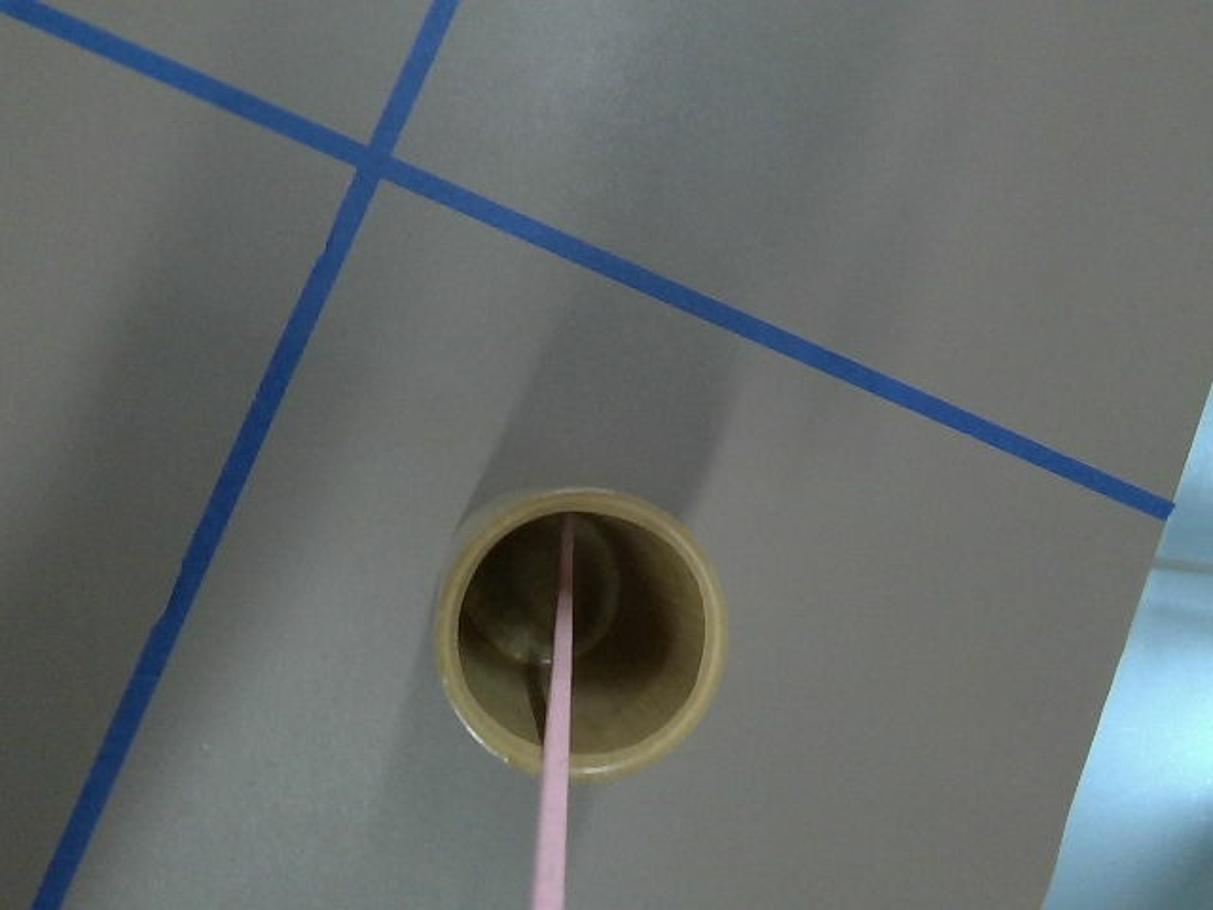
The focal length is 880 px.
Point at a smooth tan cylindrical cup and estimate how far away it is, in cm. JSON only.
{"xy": [651, 691], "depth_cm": 28.0}
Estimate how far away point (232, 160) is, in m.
0.354
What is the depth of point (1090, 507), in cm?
41.3
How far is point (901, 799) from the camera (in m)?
0.393
